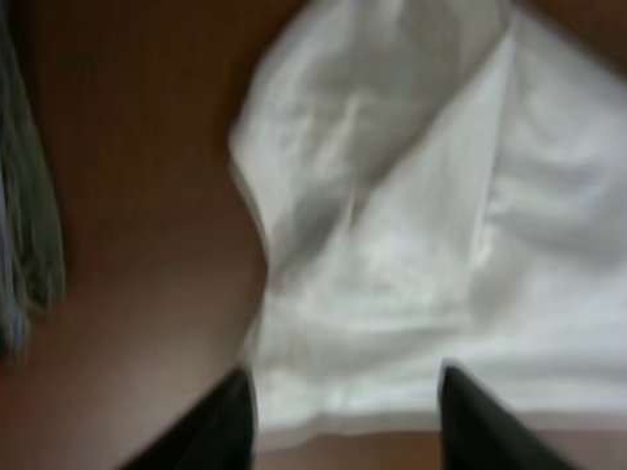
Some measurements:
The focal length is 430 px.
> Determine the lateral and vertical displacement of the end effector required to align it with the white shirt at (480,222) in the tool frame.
right 75 mm and down 28 mm
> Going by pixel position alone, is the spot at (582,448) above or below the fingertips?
below
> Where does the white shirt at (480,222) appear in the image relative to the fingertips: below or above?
above
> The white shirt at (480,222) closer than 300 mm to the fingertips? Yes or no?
yes
